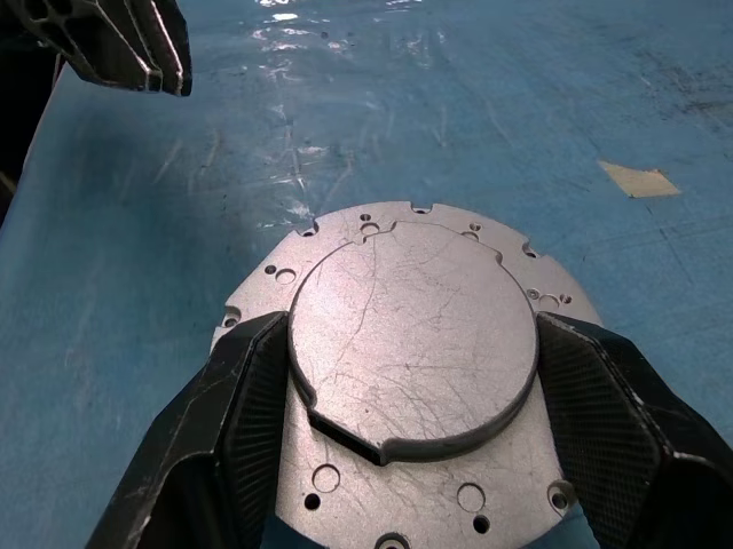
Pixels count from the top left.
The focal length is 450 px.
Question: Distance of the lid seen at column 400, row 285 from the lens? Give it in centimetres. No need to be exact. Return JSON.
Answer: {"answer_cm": 10}

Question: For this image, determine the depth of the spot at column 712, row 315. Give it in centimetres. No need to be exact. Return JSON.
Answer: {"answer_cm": 15}

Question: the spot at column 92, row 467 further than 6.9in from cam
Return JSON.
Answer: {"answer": false}

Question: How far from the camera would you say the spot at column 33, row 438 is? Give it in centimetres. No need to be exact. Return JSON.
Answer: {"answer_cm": 14}

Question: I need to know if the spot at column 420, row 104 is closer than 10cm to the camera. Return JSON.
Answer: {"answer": false}

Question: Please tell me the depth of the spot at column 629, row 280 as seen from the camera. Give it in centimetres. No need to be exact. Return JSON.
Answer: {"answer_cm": 16}

